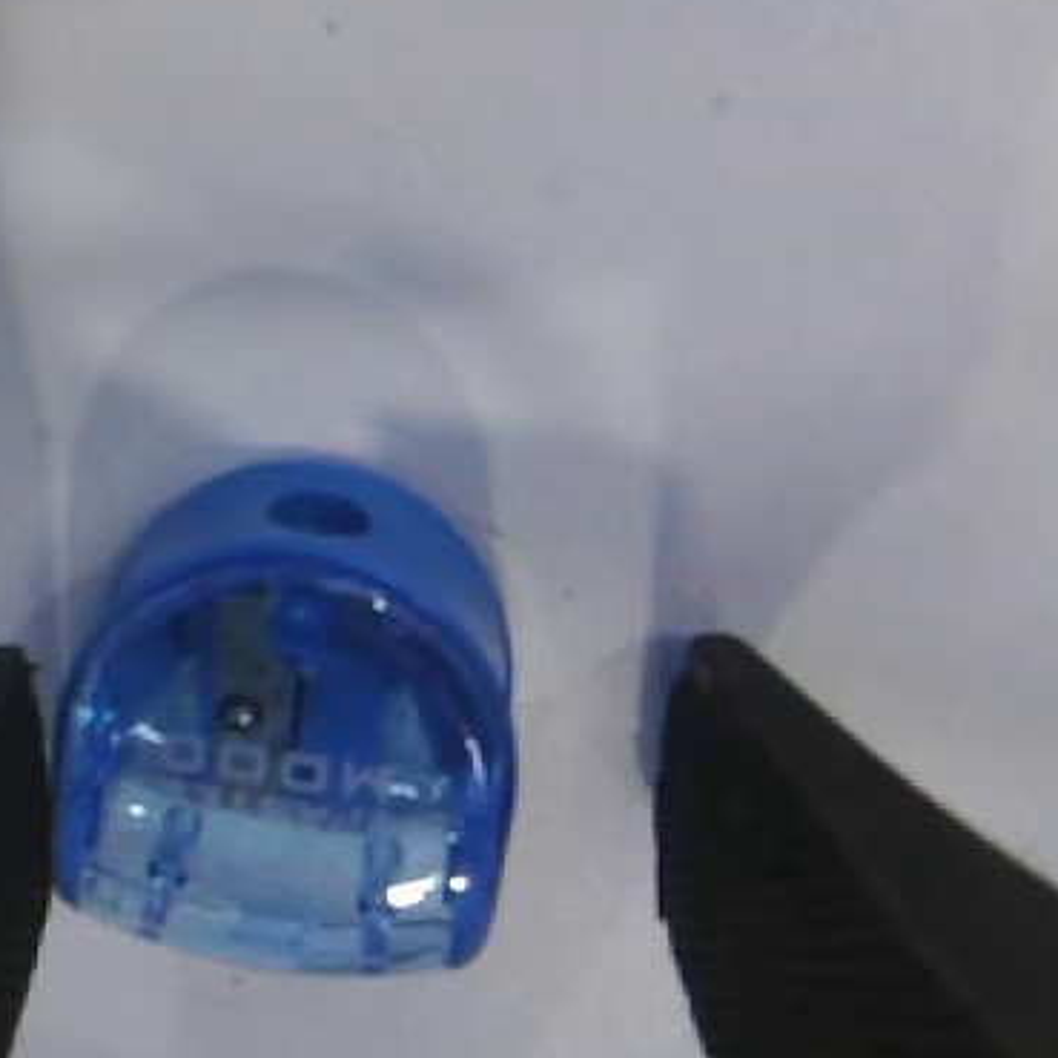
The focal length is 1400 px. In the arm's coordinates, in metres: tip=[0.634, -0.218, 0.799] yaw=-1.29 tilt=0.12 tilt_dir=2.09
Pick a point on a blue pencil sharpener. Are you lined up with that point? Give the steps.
Blue pencil sharpener: at (288, 726)
Where the gripper would land: (341, 682)
Gap right in the image: about -0.003 m
Gap up in the image: about 0.006 m, after correcting for the viewing angle (in raw pixels, the point is below the landing spot)
Image right, in the arm's axes = (cos(yaw), sin(yaw)) = (cos(-1.29), sin(-1.29)) = (0.277, -0.961)
Image up, in the arm's axes = (-sin(yaw), cos(yaw)) = (0.961, 0.277)
Move = gap right * image right + gap up * image up = -0.003 * (0.277, -0.961) + 0.006 * (0.961, 0.277) = (0.005, 0.005) m
Target = tip + move = (0.634, -0.218) + (0.005, 0.005) = (0.639, -0.213) m
Length of the move = sqrt(0.005^2 + 0.005^2) = 0.007 m
Lined up (within 0.02 m)? 0.007 < 0.02, so yes
